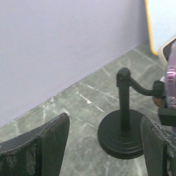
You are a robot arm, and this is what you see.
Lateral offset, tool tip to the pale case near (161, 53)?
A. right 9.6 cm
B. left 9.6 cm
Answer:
A. right 9.6 cm
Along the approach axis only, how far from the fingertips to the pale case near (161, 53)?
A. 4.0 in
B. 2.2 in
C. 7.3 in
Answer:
C. 7.3 in
